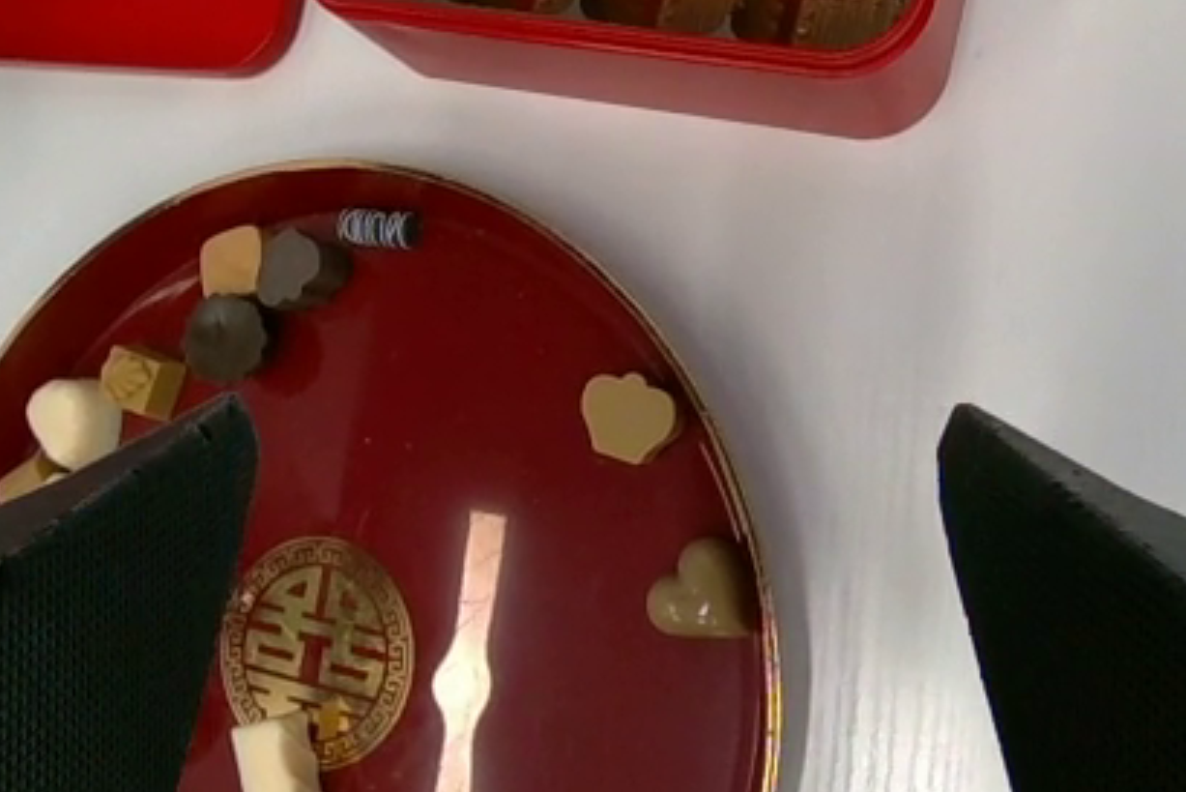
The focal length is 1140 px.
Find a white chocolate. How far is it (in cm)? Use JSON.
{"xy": [76, 416], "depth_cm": 38.2}
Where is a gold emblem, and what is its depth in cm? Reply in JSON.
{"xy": [314, 625], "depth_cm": 35.3}
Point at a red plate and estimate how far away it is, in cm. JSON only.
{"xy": [572, 755], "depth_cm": 31.8}
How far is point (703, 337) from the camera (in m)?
0.330
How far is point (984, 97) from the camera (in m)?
0.313
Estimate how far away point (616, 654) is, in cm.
31.9
